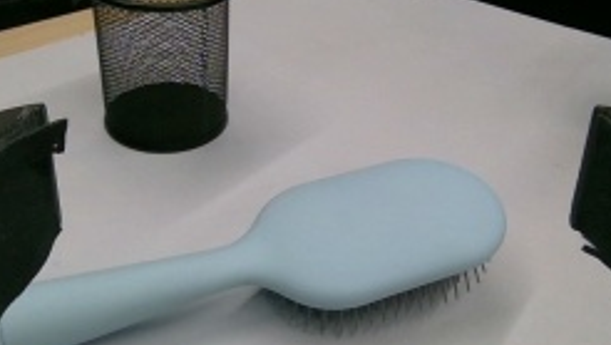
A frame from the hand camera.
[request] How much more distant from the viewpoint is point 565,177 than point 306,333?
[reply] 11.5 cm.
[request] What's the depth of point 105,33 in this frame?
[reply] 29.8 cm.
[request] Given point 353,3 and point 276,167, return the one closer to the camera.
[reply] Point 276,167.
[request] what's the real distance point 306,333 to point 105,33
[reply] 19.6 cm.
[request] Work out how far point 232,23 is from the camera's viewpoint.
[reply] 51.0 cm.
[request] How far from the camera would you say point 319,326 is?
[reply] 24.7 cm.
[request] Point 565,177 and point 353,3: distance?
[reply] 31.5 cm.
